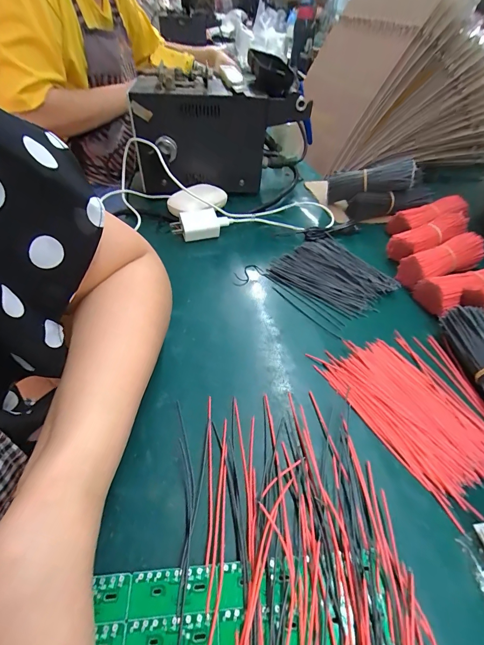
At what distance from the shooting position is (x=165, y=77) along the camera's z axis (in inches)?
16.02

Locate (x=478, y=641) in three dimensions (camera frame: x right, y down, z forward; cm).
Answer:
(12.8, 17.3, 17.4)

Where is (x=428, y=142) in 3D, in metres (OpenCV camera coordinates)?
(0.355, -0.342, 0.612)

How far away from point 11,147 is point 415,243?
39.9 cm

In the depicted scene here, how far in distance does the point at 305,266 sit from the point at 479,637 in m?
0.33

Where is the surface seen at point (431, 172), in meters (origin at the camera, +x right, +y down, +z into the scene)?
(0.363, -0.287, 0.615)

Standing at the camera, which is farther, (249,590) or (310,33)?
(310,33)

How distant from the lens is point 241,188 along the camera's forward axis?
514 millimetres

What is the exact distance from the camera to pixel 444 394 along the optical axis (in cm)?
27.8

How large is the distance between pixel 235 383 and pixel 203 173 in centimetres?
35.8

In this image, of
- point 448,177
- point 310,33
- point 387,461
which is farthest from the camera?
point 310,33

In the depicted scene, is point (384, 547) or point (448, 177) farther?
point (448, 177)

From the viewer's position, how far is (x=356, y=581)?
0.18 metres

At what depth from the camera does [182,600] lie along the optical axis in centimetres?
17.7

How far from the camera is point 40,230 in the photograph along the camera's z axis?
19.2cm

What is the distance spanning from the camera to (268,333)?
1.060 ft

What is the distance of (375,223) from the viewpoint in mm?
484

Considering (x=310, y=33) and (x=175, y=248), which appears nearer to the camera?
(x=175, y=248)

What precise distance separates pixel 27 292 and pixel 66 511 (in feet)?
0.43

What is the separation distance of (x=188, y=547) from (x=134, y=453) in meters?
0.07

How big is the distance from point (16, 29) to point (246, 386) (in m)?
0.72

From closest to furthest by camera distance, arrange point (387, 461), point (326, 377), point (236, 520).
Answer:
point (236, 520)
point (387, 461)
point (326, 377)

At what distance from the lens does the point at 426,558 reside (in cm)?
20.0
